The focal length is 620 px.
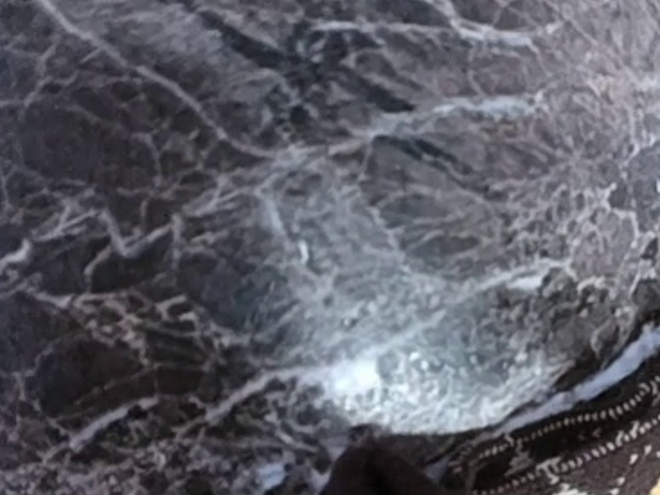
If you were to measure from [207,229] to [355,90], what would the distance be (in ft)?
0.087

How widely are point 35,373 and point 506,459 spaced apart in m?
0.073

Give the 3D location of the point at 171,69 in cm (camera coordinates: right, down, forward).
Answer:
(-2.0, -2.2, 7.3)

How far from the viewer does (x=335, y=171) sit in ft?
0.269

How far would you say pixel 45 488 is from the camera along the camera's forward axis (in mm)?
78

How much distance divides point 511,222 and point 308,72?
1.53 inches

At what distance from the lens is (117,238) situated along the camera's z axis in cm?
7.5

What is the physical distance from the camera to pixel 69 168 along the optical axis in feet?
0.234

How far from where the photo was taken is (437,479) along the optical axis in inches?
3.83

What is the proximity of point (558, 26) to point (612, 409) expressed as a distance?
68mm

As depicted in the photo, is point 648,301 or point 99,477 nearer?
point 99,477

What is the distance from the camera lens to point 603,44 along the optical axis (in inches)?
3.60

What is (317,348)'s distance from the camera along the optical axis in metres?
0.086

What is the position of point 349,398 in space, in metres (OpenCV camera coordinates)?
(0.003, 0.022, 0.090)

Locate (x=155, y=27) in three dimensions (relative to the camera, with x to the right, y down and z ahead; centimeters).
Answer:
(-2.2, -2.7, 7.1)

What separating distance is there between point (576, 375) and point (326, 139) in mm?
62

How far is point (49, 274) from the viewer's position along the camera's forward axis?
0.239 ft

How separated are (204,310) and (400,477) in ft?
0.132

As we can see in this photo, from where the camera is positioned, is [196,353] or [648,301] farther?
[648,301]

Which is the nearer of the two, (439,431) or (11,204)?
(11,204)

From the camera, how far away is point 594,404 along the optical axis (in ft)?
0.342
